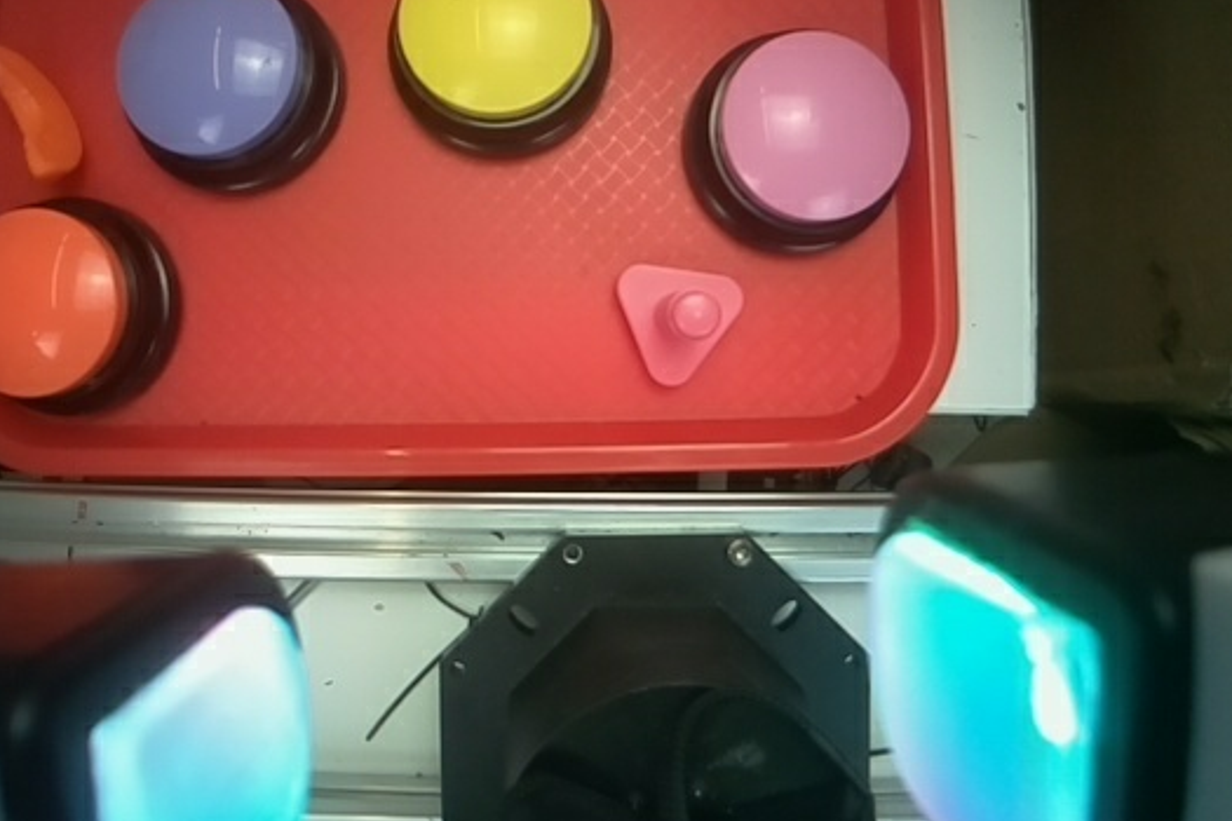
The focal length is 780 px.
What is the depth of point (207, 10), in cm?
26.5
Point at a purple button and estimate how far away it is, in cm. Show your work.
Pixel: (224, 71)
Endpoints: (144, 139), (280, 3)
Apparent size = √((280 − 144)² + (139 − 3)²) = 192 px
True size ≈ 6.8 cm
Depth = focal length × true size / apparent size = 780 × 6.8 / 192 = 27.6 cm
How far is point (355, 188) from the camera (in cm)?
29.5
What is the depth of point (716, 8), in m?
0.302
